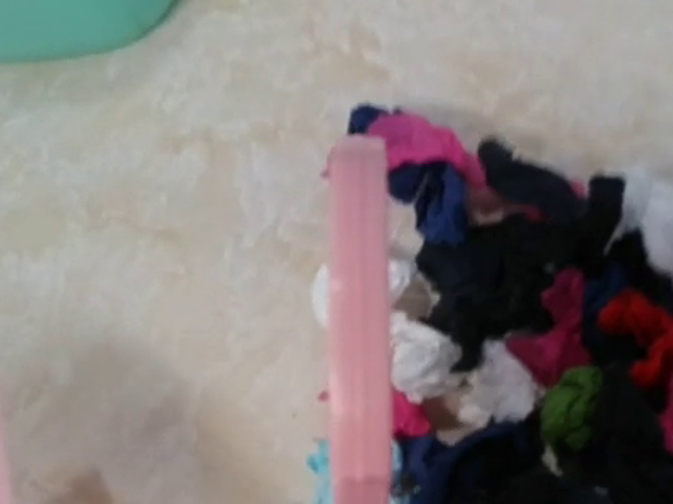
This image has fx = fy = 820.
**From the camera, how far is the spot at x=148, y=145? Tell me briefly.**
17.5 inches or so.

**Could you work out the distance between the spot at x=579, y=239 and the spot at x=574, y=85? Tell me briefly.**
Roughly 4.0 inches.

**The spot at x=148, y=145 to the spot at x=599, y=426, how far? Tell me briefly.**
~11.5 inches

**Of the spot at x=574, y=85 and the spot at x=579, y=239, which has the smaller depth? Tell me briefly.**
The spot at x=579, y=239 is in front.

